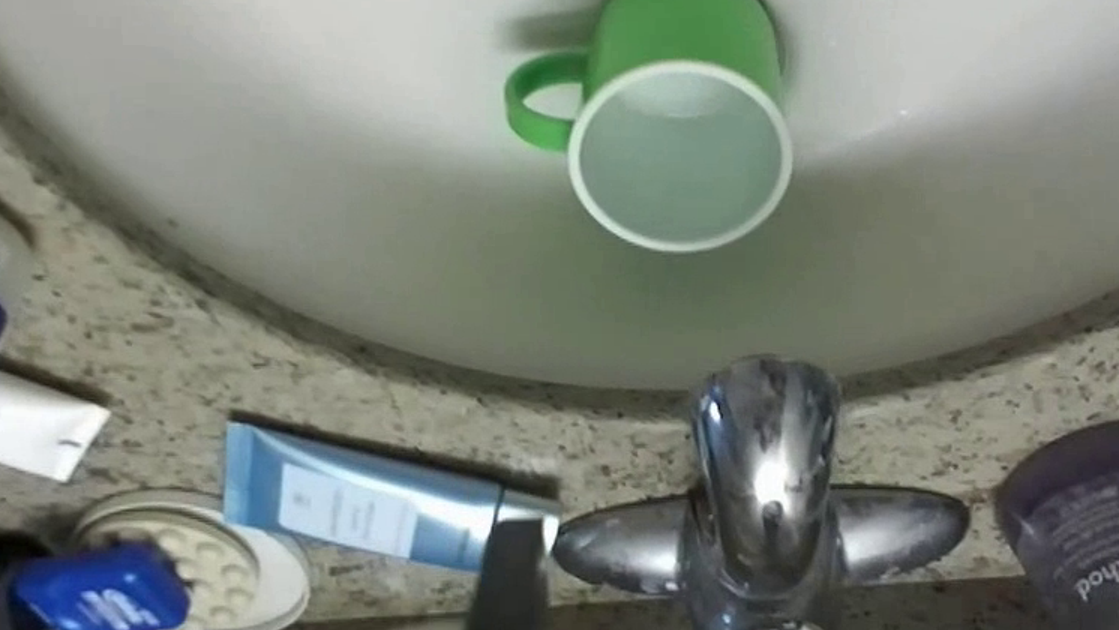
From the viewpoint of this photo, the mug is 14.3 in away.
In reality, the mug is 3.5 in wide.
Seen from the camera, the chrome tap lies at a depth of 11.7 in.
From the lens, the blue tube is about 15.2 in away.
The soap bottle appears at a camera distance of 14.5 in.
